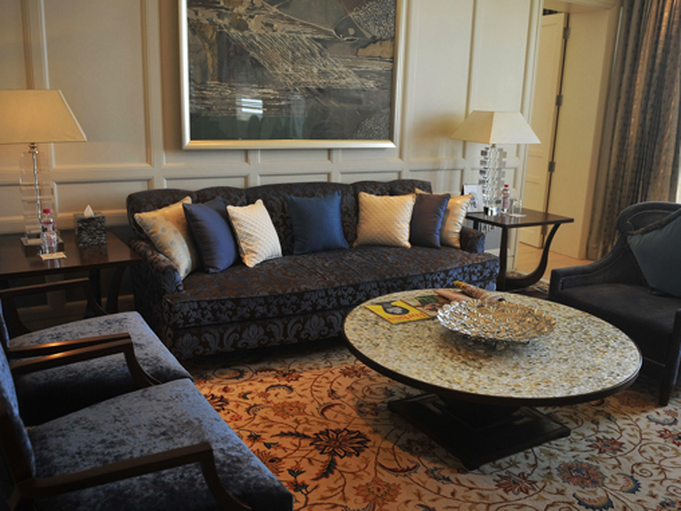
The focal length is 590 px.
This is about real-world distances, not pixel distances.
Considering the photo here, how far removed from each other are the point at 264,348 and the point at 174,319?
0.70 meters

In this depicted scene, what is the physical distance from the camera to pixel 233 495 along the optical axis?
147cm

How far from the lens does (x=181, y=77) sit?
3542 mm

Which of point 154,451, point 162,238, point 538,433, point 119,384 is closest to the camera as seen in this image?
point 154,451

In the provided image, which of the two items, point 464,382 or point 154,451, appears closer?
point 154,451

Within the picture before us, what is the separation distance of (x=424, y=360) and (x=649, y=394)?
4.90 feet

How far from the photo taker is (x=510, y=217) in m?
4.43

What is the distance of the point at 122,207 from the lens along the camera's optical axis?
11.8 ft

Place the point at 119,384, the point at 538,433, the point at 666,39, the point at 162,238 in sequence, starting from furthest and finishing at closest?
the point at 666,39, the point at 162,238, the point at 538,433, the point at 119,384

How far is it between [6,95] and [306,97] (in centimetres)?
186

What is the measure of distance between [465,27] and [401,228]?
1.76 metres

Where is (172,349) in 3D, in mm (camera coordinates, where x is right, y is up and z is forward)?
(-849, -473, 2943)

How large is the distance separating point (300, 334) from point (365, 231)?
3.42 feet

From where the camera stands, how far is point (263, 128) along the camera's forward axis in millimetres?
3887

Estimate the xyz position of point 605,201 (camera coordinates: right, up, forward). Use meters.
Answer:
(2.52, 0.51, 5.60)

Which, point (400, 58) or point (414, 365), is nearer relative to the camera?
point (414, 365)

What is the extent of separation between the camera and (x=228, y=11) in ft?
11.9

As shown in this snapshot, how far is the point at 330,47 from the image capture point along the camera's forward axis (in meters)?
4.01

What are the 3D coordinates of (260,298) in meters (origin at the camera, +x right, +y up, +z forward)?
(-0.42, -0.22, 3.05)

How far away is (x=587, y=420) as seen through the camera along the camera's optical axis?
8.93 feet

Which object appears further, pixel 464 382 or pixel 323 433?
pixel 323 433

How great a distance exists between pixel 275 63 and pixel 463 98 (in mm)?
1617

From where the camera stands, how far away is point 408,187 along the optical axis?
4.30 meters
